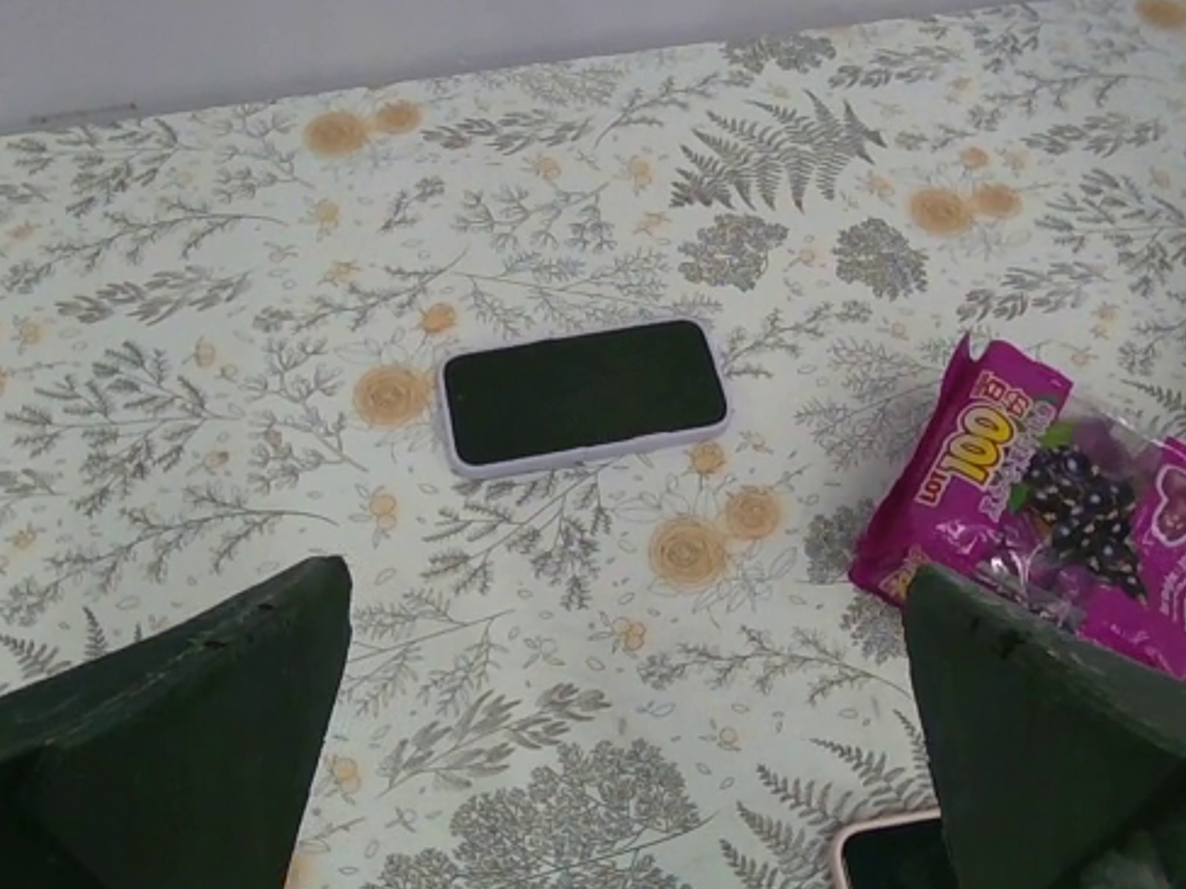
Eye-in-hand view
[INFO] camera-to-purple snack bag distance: 42cm
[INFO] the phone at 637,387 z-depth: 51cm
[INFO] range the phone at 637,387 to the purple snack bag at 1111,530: 24cm
